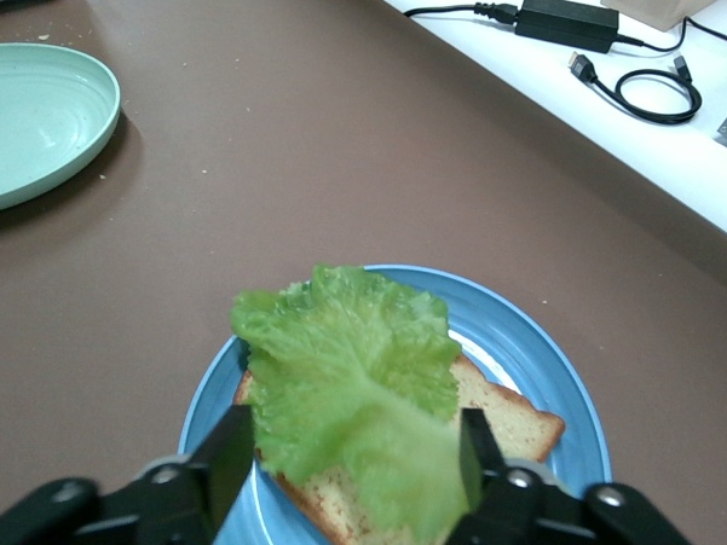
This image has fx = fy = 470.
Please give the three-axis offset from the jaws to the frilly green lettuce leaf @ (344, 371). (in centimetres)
0.9 centimeters to the left, 0.4 centimeters up, 4.5 centimeters forward.

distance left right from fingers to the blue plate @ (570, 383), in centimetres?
10.4 centimeters to the right.

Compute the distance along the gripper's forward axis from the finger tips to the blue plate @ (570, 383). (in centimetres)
7.3 centimeters.

